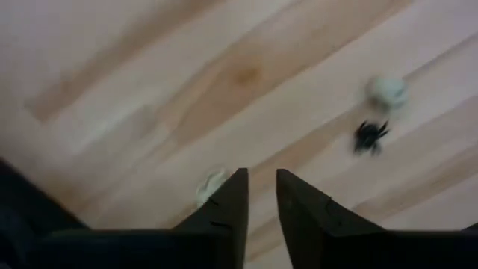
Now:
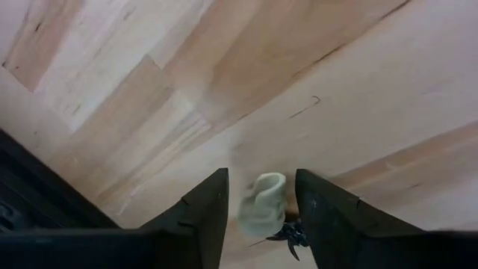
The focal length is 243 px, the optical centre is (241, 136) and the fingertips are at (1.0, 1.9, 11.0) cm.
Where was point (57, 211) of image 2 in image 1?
[47, 219]
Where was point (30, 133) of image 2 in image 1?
[29, 157]
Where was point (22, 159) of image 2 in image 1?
[16, 180]
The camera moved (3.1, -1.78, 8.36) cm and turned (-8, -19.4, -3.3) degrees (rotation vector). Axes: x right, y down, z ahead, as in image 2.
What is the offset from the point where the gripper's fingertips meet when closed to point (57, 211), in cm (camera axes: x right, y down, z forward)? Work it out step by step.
Match in image 1: (47, 219)
Lens distortion: small
With the camera's turn undone = (47, 219) rotated by (8, 19.4, 3.3) degrees = (157, 165)
Disparity in x = 157 - 57 = 100 px
Pixels from centre = 157 - 241 = -84 px
Depth = (focal length · move right - pixels from centre · move ahead) / disparity = (243 · 3.1 - (-84) · 8.36) / 100 = (753.3 - (-702.24)) / 100 = 1455.54 / 100 = 14.6 cm
Right of the camera ≈ -11.2 cm
Down from the camera ≈ 4.6 cm
From the fingertips = (right, down, depth) - fingertips = (-11.2, 4.6, 14.6) - (1.0, 1.9, 11.0) = (-12.2, 2.7, 3.6) cm
Would the fingertips close on that exact spot? no
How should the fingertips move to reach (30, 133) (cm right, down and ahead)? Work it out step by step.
Match in image 1: (29, 157)
Lens distortion: small
With the camera's turn undone = (29, 157) rotated by (8, 19.4, 3.3) degrees = (144, 114)
Disparity in x = 144 - 30 = 114 px
Pixels from centre = 144 - 241 = -97 px
Depth = (focal length · move right - pixels from centre · move ahead) / disparity = (243 · 3.1 - (-97) · 8.36) / 114 = (753.3 - (-810.92)) / 114 = 1564.22 / 114 = 13.7 cm
Right of the camera ≈ -12.1 cm
Down from the camera ≈ -0.2 cm
From the fingertips = (right, down, depth) - fingertips = (-12.1, -0.2, 13.7) - (1.0, 1.9, 11.0) = (-13.1, -2.1, 2.7) cm
Would the fingertips close on that exact spot? no
